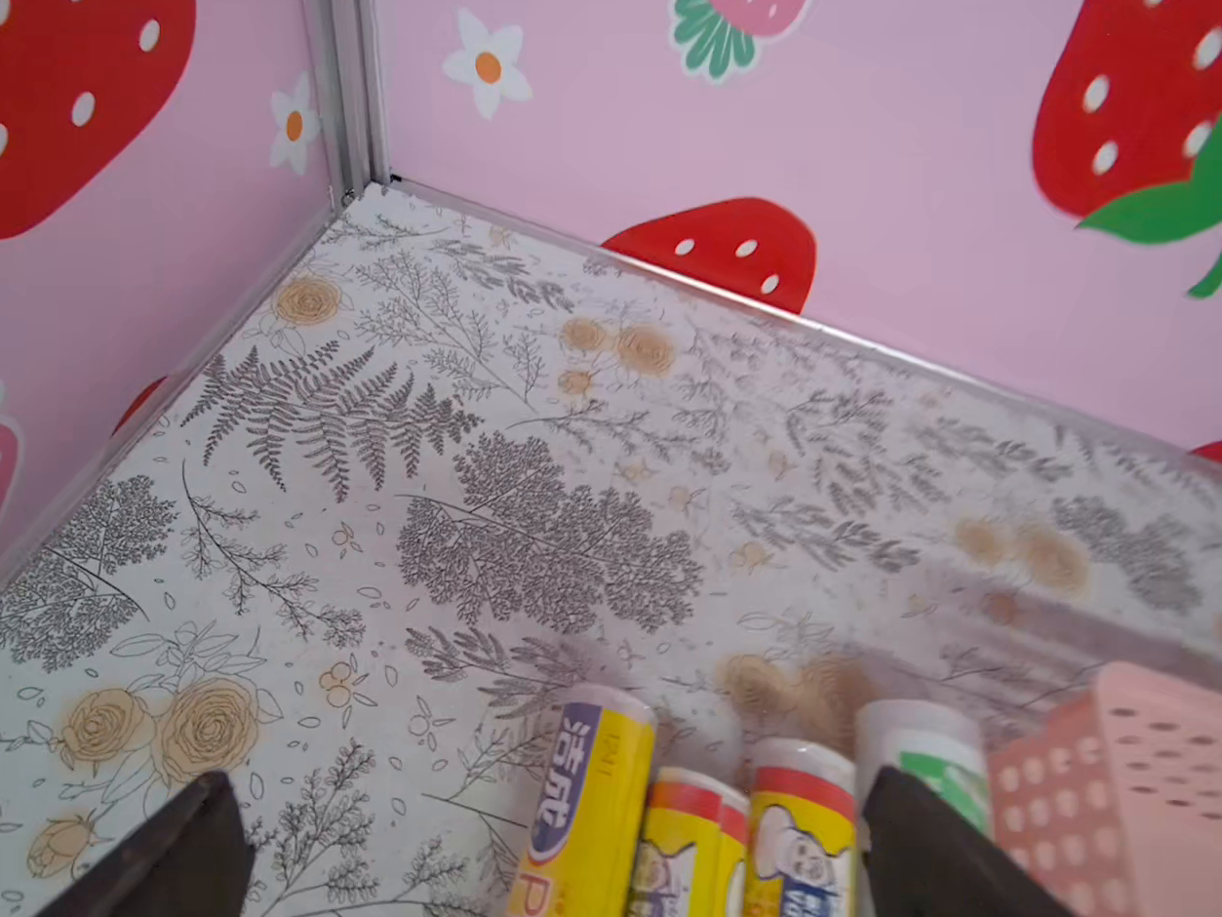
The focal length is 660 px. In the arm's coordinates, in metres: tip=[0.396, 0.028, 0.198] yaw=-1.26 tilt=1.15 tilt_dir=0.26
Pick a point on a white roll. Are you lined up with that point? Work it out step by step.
White roll: pixel (918, 739)
Where the gripper would land, going straight down: (507, 904)
Gap right in the picture: about 0.154 m
Gap up in the picture: about 0.048 m
Picture right, in the arm's axes = (cos(yaw), sin(yaw)) = (cos(-1.26), sin(-1.26)) = (0.306, -0.952)
Picture up, in the arm's axes = (-sin(yaw), cos(yaw)) = (0.952, 0.306)
Move = gap right * picture right + gap up * picture up = 0.154 * (0.306, -0.952) + 0.048 * (0.952, 0.306) = (0.093, -0.132) m
Goal = tip + move = (0.396, 0.028) + (0.093, -0.132) = (0.489, -0.104) m
Distance to move = sqrt(0.093^2 + (-0.132)^2) = 0.161 m
Lined up (within 0.02 m)? 0.161 >= 0.02, so no
